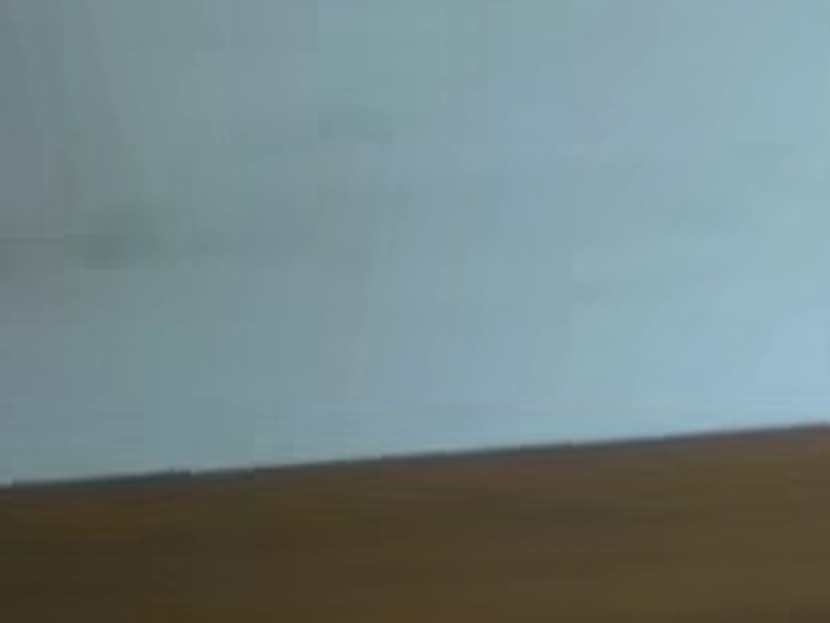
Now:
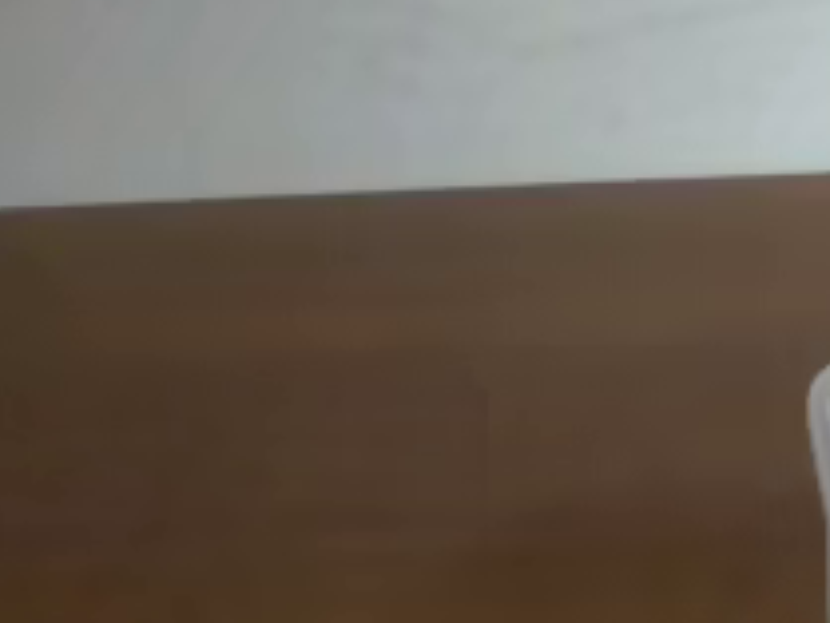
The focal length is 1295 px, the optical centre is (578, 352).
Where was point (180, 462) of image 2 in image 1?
out of view
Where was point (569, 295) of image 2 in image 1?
[499, 576]
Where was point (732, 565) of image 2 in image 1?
out of view
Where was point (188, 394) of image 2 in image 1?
out of view
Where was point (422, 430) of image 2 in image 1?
out of view
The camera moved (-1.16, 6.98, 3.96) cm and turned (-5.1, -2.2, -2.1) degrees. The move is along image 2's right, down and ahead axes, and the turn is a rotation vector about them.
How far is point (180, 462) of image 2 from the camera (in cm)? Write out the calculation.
In image 1: out of view, so can't triangulate
Depth by eye: about 43.9 cm
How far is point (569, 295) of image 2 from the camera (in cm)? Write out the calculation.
In image 1: (499, 576)
Lens distortion: small
Corrected for the turn = (499, 576) rotated by (5.1, 2.2, 2.1) degrees = (543, 456)
Parallax in y = 456 - 295 = 161 px
Pixels from centre = 456 - 352 = 104 px
Depth = (focal length * move down - pixels from centre * move ahead) / parallax = (1295 * 6.98 - 104 * 3.96) / 161 = (9039.1 - 411.84) / 161 = 8627.26 / 161 = 53.6 cm
